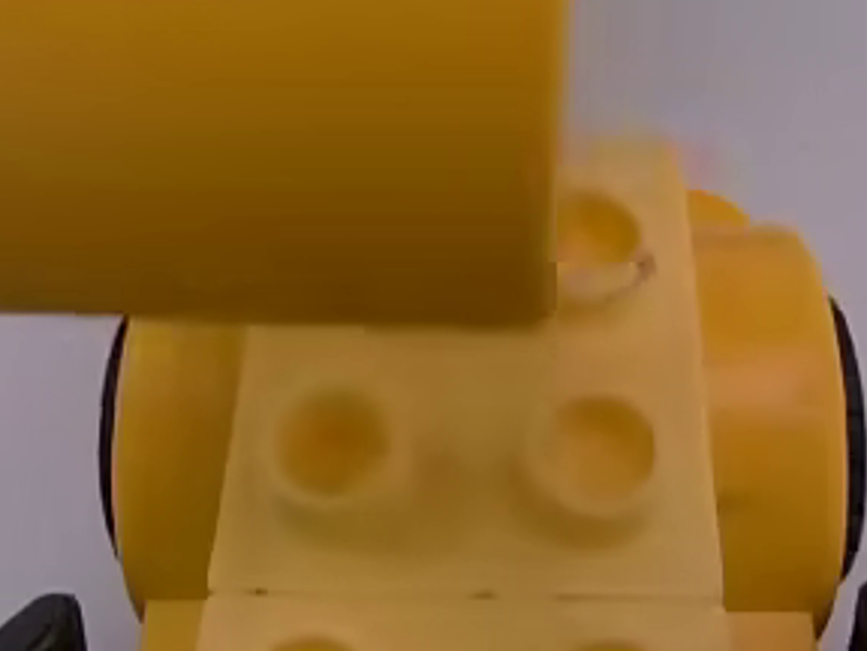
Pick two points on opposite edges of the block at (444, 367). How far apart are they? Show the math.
Physical size: about 2.8 cm
Edge pixels: (244, 365), (699, 371)
Apparent size = sqrt((699 - 244)^2 + (371 - 365)^2) = 455 px
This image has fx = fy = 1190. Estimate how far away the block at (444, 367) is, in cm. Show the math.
Distance from the camera = focal length * physical size / apparent size = 1190 * 2.8 / 455 = 7.3 cm
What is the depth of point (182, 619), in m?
0.082
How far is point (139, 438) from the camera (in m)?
0.081
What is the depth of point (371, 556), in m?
0.065
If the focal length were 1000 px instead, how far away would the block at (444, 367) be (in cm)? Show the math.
Distance from the camera = focal length * physical size / apparent size = 1000 * 2.8 / 455 = 6.2 cm
